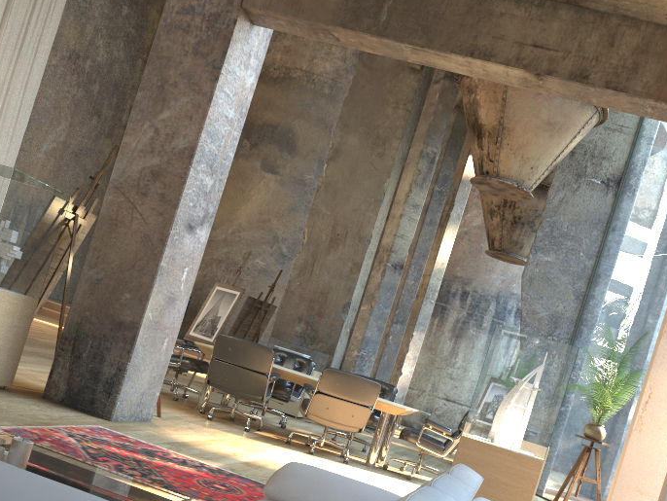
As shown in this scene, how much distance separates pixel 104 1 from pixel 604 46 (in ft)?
53.4

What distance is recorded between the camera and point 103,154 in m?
21.7

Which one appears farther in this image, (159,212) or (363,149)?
(363,149)

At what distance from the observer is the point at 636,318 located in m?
44.1

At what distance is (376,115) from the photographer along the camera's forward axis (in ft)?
45.5

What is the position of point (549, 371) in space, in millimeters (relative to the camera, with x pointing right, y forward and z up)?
(14939, 58041, -8268)

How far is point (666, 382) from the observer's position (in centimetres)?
569

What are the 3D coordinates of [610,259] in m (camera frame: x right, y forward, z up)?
(7.56, 23.32, -0.24)

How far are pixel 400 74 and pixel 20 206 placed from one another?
35.5 m

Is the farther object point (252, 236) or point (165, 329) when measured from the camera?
point (252, 236)

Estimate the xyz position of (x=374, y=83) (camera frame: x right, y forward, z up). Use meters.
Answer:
(0.66, 13.97, 2.61)

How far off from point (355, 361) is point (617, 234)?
1459 cm

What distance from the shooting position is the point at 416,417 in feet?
62.9

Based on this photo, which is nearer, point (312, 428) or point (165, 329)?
point (165, 329)

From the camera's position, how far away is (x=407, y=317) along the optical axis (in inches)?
562

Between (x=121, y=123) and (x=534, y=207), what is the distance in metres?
11.6

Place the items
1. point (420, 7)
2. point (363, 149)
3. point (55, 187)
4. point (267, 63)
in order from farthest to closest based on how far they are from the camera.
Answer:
point (267, 63) > point (55, 187) > point (363, 149) > point (420, 7)

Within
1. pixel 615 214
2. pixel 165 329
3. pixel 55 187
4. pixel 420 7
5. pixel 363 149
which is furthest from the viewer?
pixel 615 214

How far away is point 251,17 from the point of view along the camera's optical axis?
7027 mm

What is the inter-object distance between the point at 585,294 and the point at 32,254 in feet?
155

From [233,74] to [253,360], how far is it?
9.40 feet

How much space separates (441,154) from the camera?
14530 millimetres

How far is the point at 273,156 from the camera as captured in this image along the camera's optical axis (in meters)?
21.1
